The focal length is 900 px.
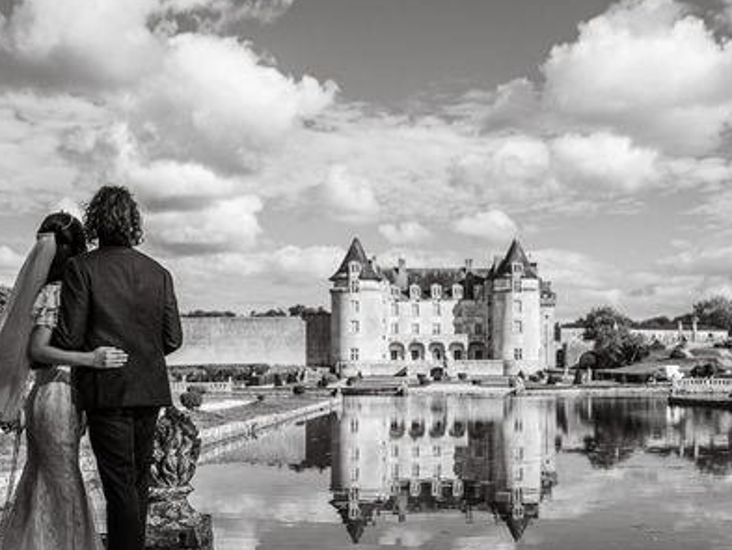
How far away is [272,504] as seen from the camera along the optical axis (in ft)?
33.1

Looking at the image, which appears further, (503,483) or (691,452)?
(691,452)

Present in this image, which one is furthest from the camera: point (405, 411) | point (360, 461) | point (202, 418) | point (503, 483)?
point (405, 411)

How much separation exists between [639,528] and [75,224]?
236 inches

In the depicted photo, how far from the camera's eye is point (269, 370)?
77.0 metres

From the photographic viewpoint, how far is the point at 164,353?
4604 mm

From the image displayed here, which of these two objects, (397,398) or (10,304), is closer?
(10,304)

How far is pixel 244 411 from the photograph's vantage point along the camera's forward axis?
2492cm

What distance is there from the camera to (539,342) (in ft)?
238

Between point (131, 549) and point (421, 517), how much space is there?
5.03m

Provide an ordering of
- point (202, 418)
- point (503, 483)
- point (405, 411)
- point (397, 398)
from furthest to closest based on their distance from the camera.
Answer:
point (397, 398), point (405, 411), point (202, 418), point (503, 483)

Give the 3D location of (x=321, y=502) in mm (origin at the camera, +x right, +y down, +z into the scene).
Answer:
(-510, 2595, 10159)

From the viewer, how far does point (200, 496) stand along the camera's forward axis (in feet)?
35.2

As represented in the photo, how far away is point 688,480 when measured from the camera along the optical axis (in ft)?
39.8

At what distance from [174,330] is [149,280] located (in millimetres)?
296

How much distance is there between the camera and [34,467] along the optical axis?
446cm

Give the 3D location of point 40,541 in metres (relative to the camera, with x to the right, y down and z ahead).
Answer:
(-1.58, 1.30, 4.35)

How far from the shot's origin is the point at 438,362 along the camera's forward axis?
6988 cm

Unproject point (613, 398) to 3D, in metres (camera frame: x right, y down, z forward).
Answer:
(12.23, 6.07, 43.87)

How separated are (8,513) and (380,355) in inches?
2705

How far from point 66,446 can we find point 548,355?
76.2 m

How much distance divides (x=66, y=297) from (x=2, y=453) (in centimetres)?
931
